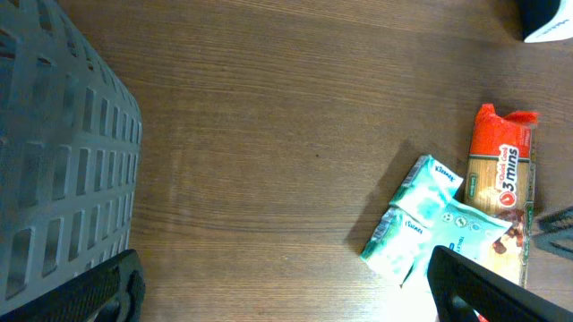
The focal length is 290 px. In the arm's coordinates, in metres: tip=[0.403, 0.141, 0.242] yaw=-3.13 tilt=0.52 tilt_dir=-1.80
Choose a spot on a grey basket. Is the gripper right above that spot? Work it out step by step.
Grey basket: at (70, 116)
Spot straight below the gripper: (258, 200)
Error right in the image ≈ -0.103 m
Error up in the image ≈ 0.059 m
Image right, in the arm's axes = (cos(yaw), sin(yaw)) = (cos(-3.13), sin(-3.13)) = (-1.000, -0.012)
Image up, in the arm's axes = (-sin(yaw), cos(yaw)) = (0.012, -1.000)
Move = error right × image right + error up × image up = -0.103 × (-1.000, -0.012) + 0.059 × (0.012, -1.000) = (0.104, -0.058) m
Goal = tip + move = (0.403, 0.141) + (0.104, -0.058) = (0.507, 0.083) m
Length of the move = √(0.104² + (-0.058)²) = 0.119 m
Lined up (within 0.02 m)? 0.119 ≥ 0.02, so no
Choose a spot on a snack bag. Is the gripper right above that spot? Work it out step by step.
Snack bag: at (500, 182)
Spot straight below the gripper: (258, 200)
Error right in the image ≈ 0.291 m
Error up in the image ≈ 0.023 m
Image right, in the arm's axes = (cos(yaw), sin(yaw)) = (cos(-3.13), sin(-3.13)) = (-1.000, -0.012)
Image up, in the arm's axes = (-sin(yaw), cos(yaw)) = (0.012, -1.000)
Move = error right × image right + error up × image up = 0.291 × (-1.000, -0.012) + 0.023 × (0.012, -1.000) = (-0.291, -0.026) m
Goal = tip + move = (0.403, 0.141) + (-0.291, -0.026) = (0.112, 0.115) m
Length of the move = √((-0.291)² + (-0.026)²) = 0.292 m
Lined up (within 0.02 m)? 0.292 ≥ 0.02, so no
